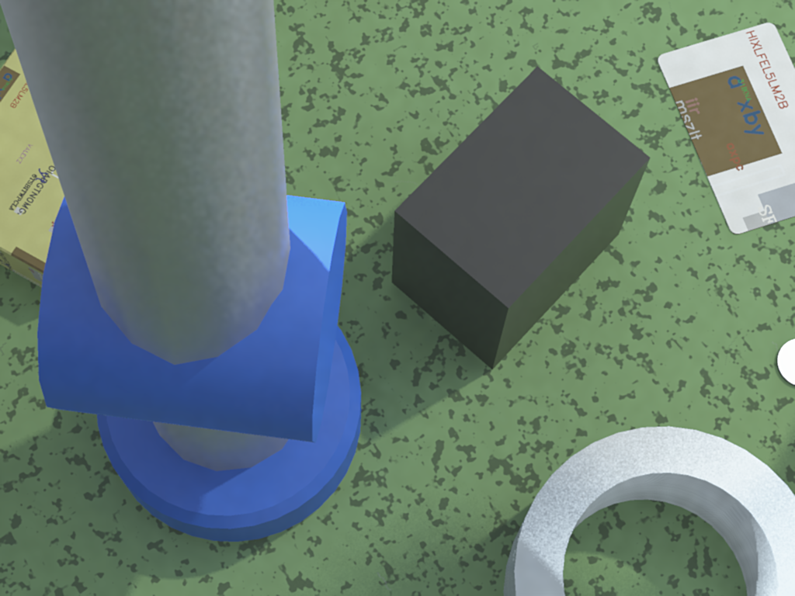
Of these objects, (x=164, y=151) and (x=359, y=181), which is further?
(x=359, y=181)

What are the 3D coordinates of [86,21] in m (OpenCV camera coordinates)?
(-0.060, -0.053, 0.307)

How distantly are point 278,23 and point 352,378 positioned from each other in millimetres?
173

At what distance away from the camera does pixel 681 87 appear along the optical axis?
26.66 inches

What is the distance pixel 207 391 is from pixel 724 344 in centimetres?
25.5

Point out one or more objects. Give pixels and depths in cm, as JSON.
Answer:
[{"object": "block", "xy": [514, 216], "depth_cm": 57.4}]

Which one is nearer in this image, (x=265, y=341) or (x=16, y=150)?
(x=265, y=341)

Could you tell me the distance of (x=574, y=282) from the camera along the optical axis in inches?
25.56

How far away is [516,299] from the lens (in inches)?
22.22

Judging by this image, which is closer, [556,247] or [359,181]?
[556,247]

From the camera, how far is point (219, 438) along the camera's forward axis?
21.32 inches

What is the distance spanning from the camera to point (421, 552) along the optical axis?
24.14 inches

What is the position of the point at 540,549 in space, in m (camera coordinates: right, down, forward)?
(0.051, 0.089, 0.566)

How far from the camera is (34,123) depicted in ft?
2.091

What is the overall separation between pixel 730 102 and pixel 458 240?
17.0 cm

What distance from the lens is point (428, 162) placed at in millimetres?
665

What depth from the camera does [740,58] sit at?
2.238 ft

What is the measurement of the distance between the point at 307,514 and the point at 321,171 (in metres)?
0.145
